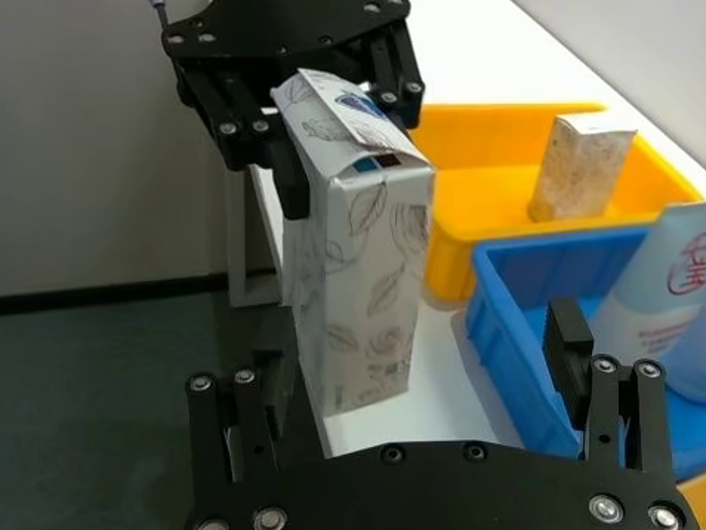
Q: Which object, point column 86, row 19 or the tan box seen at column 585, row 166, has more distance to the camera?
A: Point column 86, row 19
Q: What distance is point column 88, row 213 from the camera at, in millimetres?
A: 1151 mm
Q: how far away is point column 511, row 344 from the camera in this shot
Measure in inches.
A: 14 in
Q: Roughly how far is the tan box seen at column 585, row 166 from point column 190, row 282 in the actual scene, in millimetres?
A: 1040 mm
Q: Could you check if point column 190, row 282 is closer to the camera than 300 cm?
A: Yes
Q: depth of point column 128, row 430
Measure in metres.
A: 1.10 m
